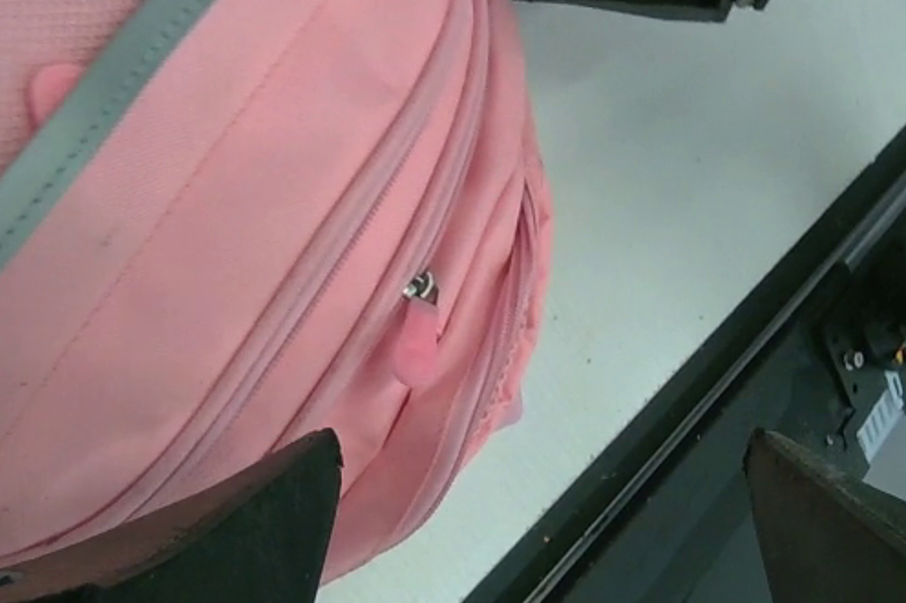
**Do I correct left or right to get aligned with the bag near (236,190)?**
left

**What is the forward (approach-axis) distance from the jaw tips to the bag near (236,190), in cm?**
5.9 cm

